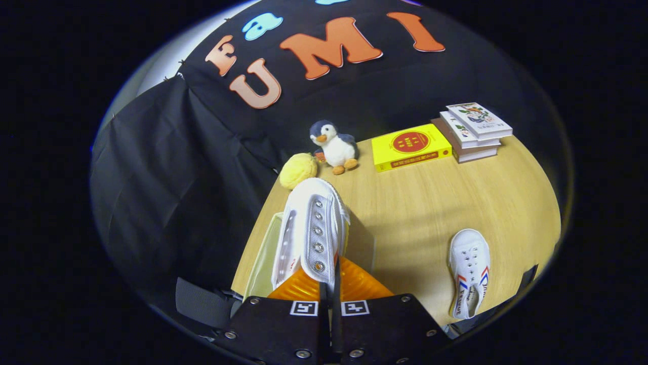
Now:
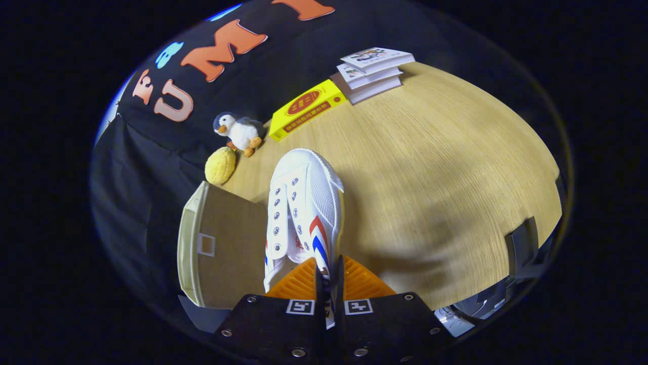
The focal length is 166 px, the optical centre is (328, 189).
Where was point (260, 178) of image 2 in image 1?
[360, 205]
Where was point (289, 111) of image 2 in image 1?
[396, 146]
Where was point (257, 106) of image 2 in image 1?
[350, 124]
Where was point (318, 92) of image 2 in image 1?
[426, 137]
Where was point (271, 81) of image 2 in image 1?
[373, 104]
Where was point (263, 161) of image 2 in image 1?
[361, 187]
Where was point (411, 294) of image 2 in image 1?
on the gripper
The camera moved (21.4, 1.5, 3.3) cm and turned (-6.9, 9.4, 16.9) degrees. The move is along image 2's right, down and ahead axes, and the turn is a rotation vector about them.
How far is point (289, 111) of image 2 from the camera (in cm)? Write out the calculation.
Same point in image 1: (396, 146)
Lens distortion: too large to triangulate
Estimated depth ≈ 48.9 cm
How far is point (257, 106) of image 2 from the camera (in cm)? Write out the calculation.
Same point in image 1: (350, 124)
Lens distortion: too large to triangulate
Estimated depth ≈ 68.7 cm
